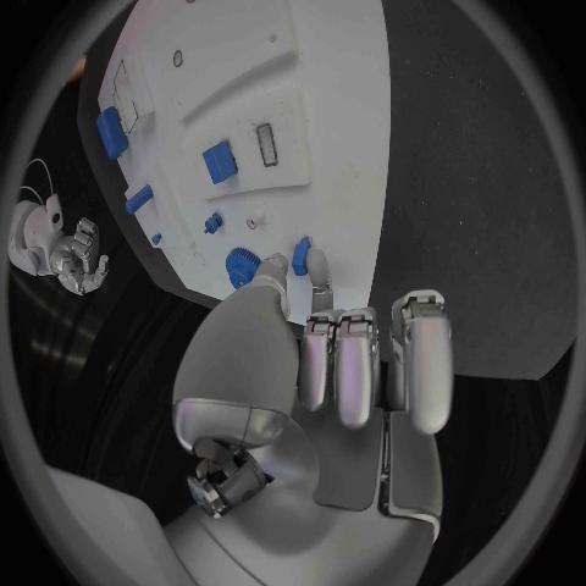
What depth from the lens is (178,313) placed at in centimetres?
104.6

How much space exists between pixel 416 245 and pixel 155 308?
5.070 ft

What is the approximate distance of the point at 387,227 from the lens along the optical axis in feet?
0.36

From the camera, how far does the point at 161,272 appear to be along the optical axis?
36.8cm

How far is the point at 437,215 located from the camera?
0.09 m

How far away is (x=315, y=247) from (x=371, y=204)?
5.9 cm

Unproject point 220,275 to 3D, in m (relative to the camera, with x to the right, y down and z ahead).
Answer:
(-0.120, -0.026, 0.246)

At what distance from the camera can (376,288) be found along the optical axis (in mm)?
152

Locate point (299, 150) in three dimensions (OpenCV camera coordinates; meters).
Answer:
(0.002, -0.074, 0.090)

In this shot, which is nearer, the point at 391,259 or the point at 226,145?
the point at 226,145

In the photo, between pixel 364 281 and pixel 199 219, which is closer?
pixel 364 281

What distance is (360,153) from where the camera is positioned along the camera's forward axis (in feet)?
0.27

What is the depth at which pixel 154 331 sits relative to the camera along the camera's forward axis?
94.2 cm

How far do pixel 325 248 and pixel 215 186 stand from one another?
11.2 centimetres

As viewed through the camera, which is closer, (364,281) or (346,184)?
(346,184)

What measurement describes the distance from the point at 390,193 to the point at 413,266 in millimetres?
57

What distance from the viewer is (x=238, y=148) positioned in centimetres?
9.9

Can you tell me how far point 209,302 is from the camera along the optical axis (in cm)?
34.5

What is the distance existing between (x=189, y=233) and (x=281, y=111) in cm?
18.8

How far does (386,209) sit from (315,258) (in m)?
0.06

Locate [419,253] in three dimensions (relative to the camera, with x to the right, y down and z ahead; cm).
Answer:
(10.0, -2.8, 11.1)

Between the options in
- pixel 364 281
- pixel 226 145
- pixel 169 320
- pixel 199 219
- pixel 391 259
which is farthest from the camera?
pixel 169 320

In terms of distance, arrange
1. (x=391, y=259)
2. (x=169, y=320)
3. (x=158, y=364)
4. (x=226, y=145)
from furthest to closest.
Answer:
1. (x=169, y=320)
2. (x=158, y=364)
3. (x=391, y=259)
4. (x=226, y=145)
